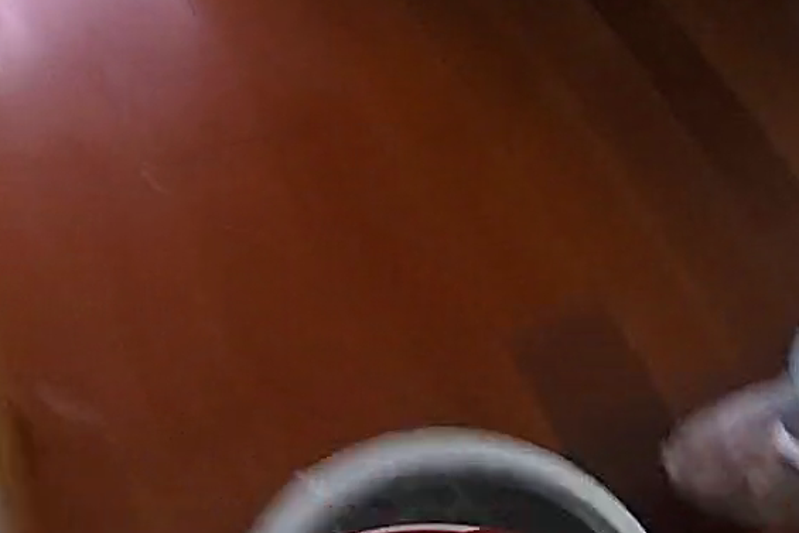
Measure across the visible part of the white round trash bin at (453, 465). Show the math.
Physical size: about 20.7 cm
Edge pixels: (260, 515), (634, 517)
Size in the image = sqrt((634 - 260)^2 + (517 - 515)^2) = 374 px
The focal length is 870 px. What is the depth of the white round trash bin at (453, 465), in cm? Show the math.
Distance = focal length * physical size / size in the image = 870 * 20.7 / 374 = 48.2 cm
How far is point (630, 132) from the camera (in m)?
0.981
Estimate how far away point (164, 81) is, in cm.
86.1
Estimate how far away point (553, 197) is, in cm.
91.3
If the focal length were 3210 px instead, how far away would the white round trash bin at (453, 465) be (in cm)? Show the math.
Distance = focal length * physical size / size in the image = 3210 * 20.7 / 374 = 177.7 cm
